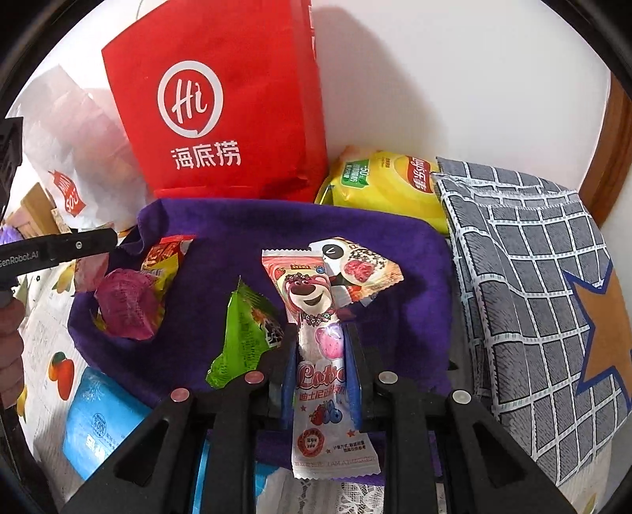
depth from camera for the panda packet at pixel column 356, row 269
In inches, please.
5.5 inches
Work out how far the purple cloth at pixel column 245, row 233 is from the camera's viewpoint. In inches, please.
9.7 inches
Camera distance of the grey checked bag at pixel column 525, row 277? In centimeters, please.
16.3 centimeters
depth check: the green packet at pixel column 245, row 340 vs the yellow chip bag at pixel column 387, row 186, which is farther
the yellow chip bag
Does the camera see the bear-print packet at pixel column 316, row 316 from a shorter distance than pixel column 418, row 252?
yes
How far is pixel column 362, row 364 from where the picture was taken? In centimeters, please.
8.4 centimeters
